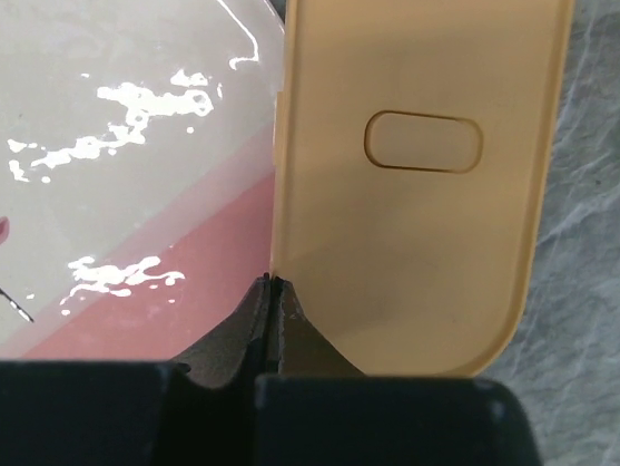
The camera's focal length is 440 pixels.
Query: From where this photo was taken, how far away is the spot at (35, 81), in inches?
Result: 6 inches
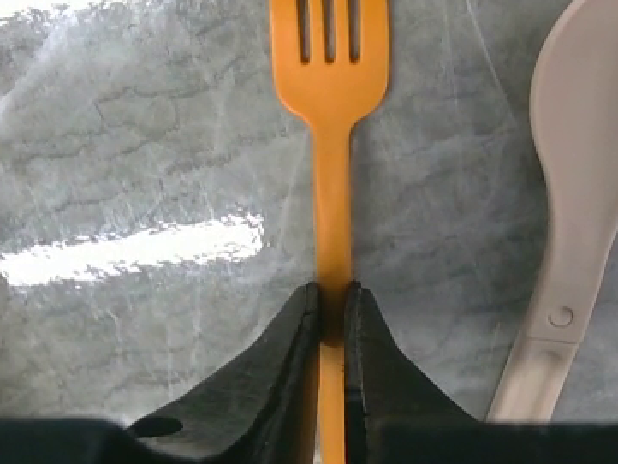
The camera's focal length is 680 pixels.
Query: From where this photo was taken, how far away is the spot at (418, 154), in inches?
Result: 5 inches
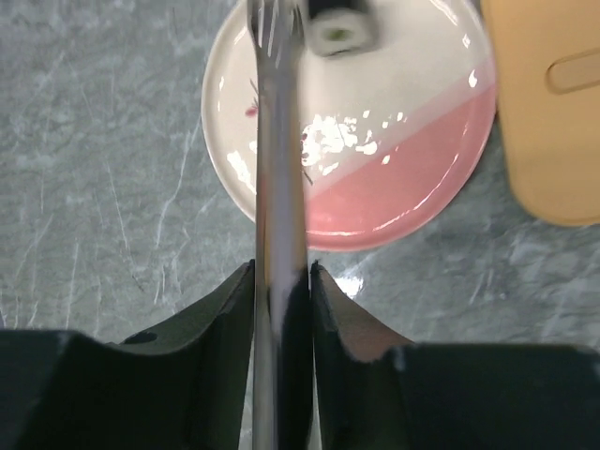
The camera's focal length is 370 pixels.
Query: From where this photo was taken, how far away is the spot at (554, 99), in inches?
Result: 9 inches
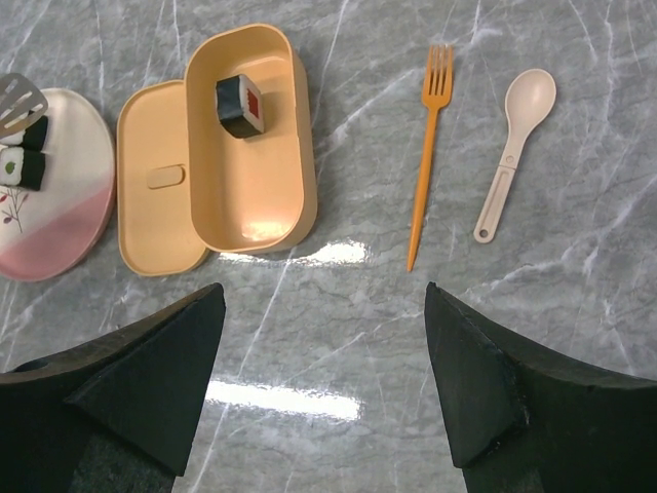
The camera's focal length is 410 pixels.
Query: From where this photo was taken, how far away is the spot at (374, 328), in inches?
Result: 13 inches
